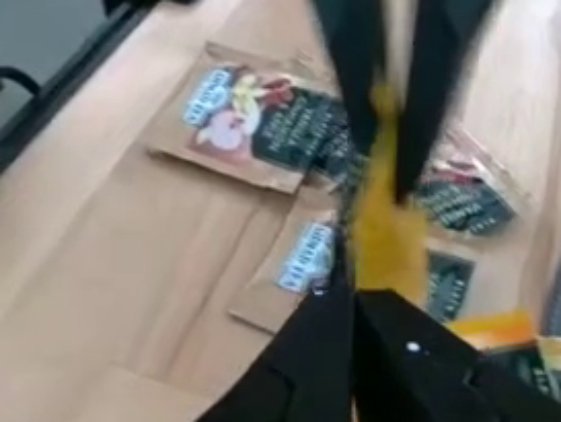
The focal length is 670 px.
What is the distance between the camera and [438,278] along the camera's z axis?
0.246m

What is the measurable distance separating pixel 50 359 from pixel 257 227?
0.092 m

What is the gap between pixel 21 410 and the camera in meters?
0.219

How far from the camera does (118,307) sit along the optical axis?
245mm

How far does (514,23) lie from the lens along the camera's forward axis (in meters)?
0.370

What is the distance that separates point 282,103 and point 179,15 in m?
0.117

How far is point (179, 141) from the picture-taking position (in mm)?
296

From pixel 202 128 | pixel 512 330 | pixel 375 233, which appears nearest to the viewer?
pixel 375 233

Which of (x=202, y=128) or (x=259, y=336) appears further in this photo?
(x=202, y=128)

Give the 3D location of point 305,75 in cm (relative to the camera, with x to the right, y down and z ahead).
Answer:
(1.2, -6.4, 31.0)

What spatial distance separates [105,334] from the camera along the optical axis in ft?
0.781

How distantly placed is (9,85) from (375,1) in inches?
9.17

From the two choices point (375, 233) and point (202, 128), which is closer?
point (375, 233)

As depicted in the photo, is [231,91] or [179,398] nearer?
[179,398]

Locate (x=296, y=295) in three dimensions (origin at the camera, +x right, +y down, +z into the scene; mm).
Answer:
(6, 31, 246)

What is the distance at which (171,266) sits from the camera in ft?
0.846

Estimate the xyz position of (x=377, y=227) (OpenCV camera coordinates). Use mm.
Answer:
(20, 3, 138)

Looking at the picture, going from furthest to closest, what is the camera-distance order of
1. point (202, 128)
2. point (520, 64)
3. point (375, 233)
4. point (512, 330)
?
point (520, 64) > point (202, 128) > point (512, 330) > point (375, 233)

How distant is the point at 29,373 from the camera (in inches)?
8.97

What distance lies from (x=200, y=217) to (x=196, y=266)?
2.5 centimetres

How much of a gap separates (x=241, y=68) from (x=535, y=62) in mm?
157

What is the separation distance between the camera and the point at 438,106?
13.1 centimetres

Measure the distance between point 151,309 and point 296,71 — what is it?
13.3cm
